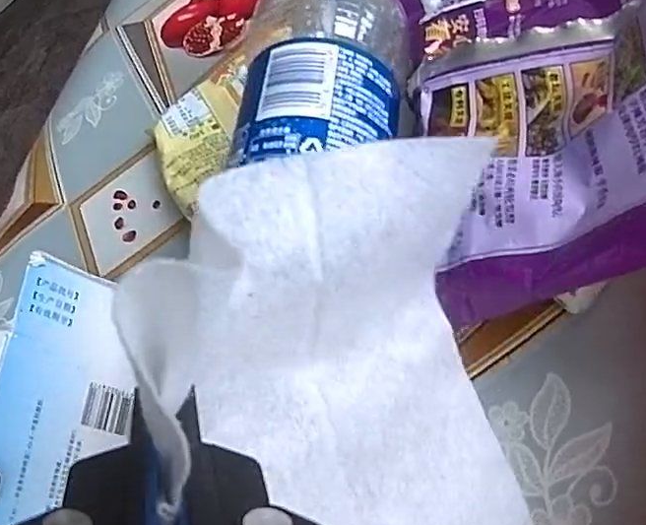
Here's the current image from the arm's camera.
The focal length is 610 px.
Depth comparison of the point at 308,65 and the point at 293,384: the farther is the point at 308,65.
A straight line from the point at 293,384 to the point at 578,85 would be 12.9 cm long.
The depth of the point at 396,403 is 16.3 cm.
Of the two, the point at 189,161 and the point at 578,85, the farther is the point at 189,161.
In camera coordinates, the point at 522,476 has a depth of 17.2 cm.
